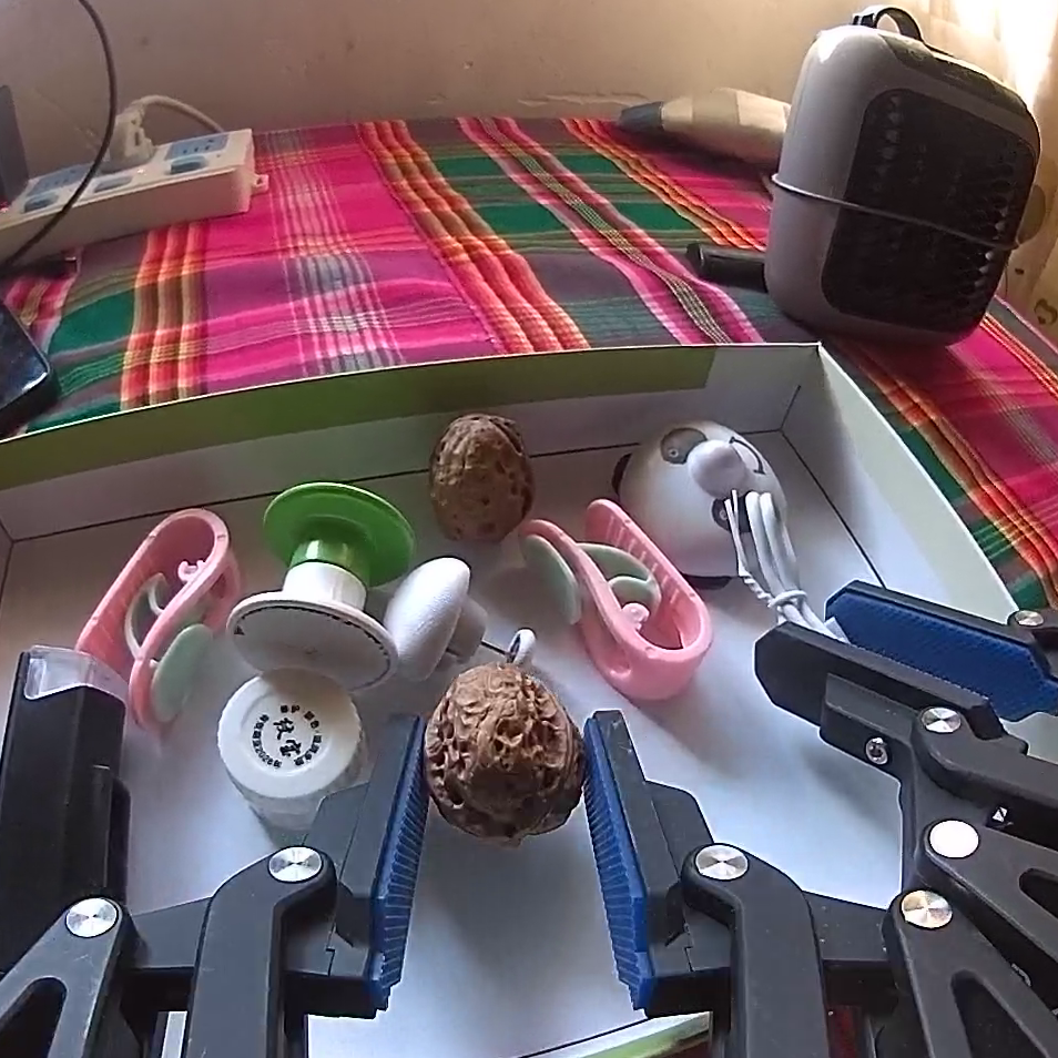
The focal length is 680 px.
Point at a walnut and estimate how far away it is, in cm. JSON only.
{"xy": [501, 743], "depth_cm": 10.3}
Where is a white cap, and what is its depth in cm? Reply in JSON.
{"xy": [292, 728], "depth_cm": 11.6}
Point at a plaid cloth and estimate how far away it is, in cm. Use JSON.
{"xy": [390, 242], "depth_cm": 26.9}
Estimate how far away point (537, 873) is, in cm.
12.1
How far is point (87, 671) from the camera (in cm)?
11.0
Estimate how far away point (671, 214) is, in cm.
32.3
